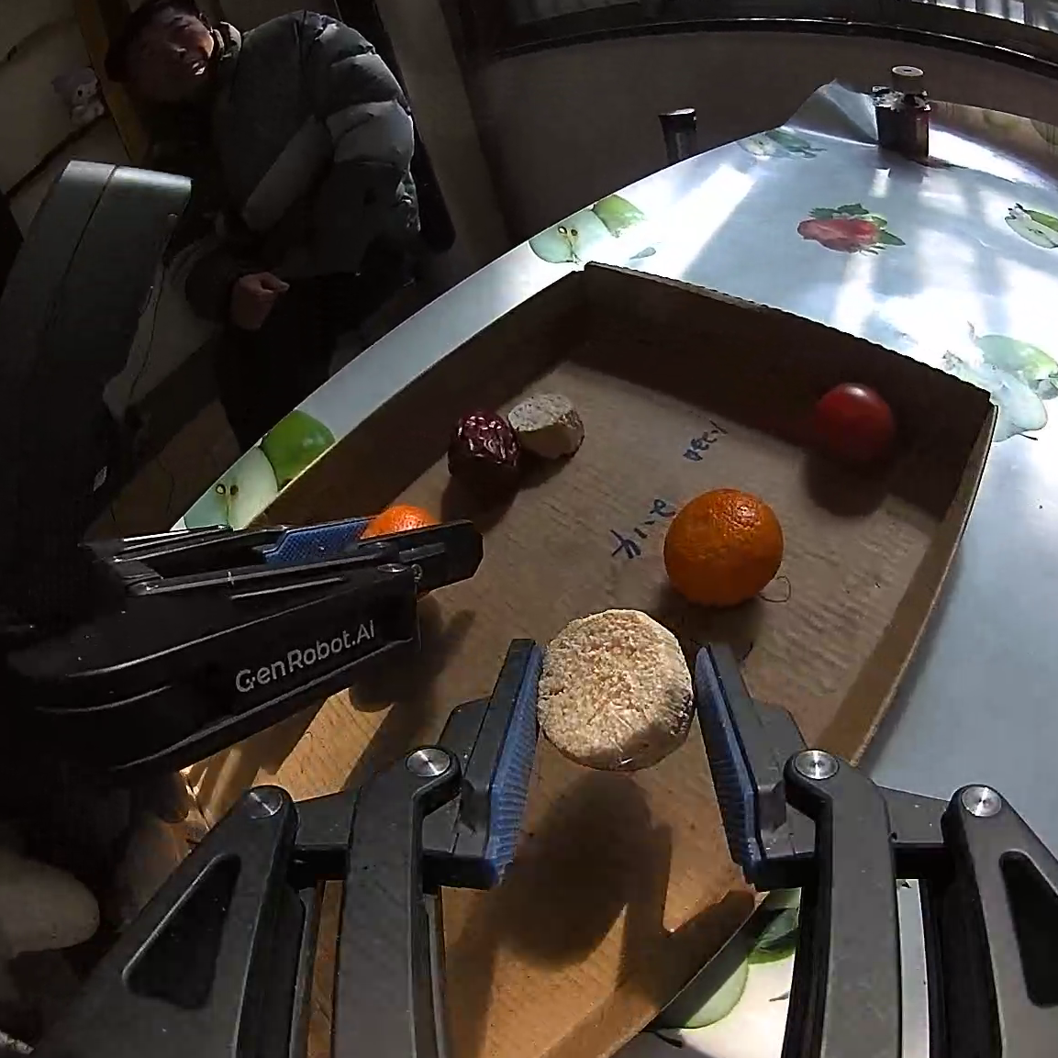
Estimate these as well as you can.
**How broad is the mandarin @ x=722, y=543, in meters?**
0.034

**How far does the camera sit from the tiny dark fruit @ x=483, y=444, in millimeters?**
209

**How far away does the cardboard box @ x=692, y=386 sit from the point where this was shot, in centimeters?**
23.9

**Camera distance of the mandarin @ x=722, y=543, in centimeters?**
15.6

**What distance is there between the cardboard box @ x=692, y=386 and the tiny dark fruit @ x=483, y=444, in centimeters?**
9.4

